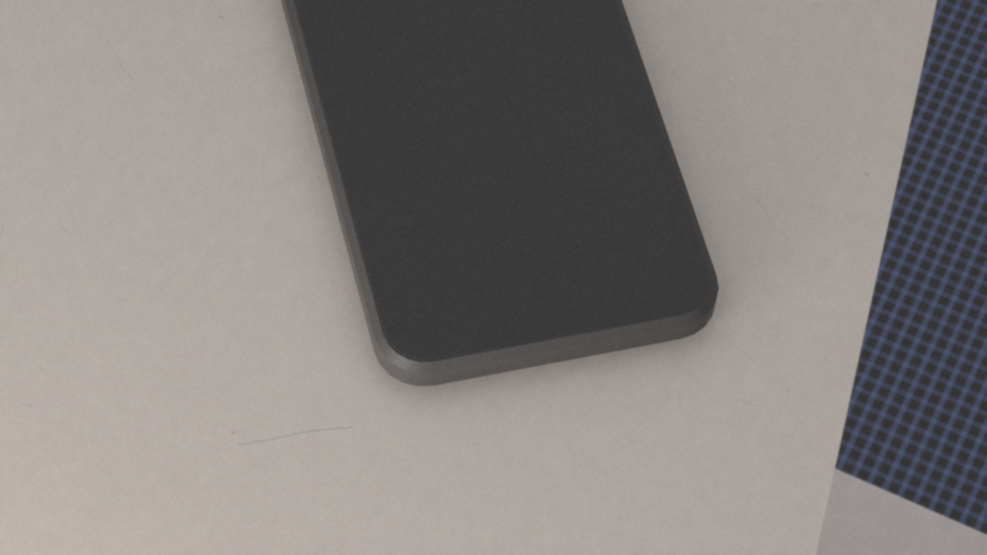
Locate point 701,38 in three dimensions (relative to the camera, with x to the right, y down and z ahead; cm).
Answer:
(4.3, -5.0, 58.5)

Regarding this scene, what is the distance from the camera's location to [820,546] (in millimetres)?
1129

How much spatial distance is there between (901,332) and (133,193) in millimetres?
1718

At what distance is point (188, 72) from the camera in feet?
1.878

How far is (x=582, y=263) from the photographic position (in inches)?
21.40

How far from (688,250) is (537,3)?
6.6 cm

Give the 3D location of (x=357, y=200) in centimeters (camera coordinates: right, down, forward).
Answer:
(-2.7, -1.5, 54.8)

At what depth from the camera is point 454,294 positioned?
538mm

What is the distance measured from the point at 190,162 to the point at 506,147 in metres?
0.063

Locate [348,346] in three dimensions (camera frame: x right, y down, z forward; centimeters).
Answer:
(-2.8, 1.3, 54.0)

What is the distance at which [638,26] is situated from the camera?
1.921 ft

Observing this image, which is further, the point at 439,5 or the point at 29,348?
the point at 439,5

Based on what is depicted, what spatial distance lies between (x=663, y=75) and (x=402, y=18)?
0.181 ft

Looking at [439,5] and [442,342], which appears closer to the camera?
[442,342]

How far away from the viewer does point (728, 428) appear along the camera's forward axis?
1.756ft

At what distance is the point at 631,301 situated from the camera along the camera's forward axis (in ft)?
1.770

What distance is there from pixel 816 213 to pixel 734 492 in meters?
0.067

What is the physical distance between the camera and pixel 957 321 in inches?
87.99

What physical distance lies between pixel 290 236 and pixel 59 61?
63mm

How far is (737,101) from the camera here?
57.7 cm
